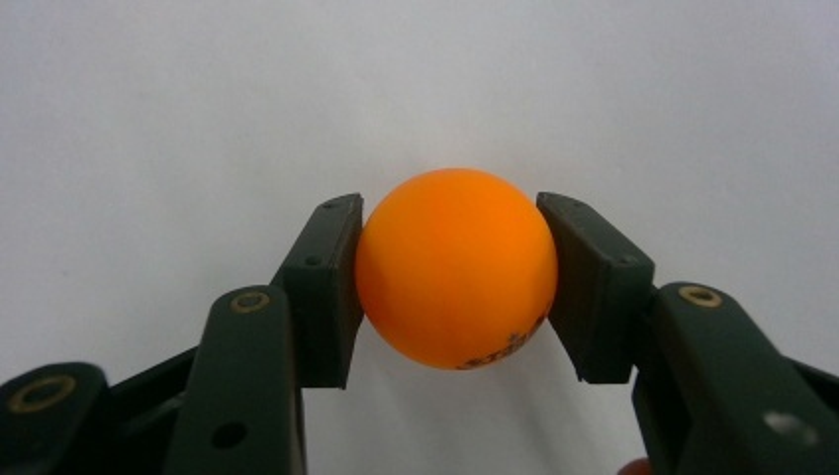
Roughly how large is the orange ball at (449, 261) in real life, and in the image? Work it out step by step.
True span ≈ 4.1 cm
Edges: (385, 197), (527, 339)
Apparent span = √((527 - 385)² + (339 - 197)²) = 201 px
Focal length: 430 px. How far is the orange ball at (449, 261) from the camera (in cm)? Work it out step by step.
Depth = focal length · true span / apparent span = 430 · 4.1 / 201 = 8.8 cm
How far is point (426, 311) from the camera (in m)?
0.082
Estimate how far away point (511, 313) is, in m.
0.082
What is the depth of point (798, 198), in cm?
11.7
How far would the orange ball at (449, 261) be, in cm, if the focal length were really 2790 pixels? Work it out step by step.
Depth = focal length · true span / apparent span = 2790 · 4.1 / 201 = 56.9 cm
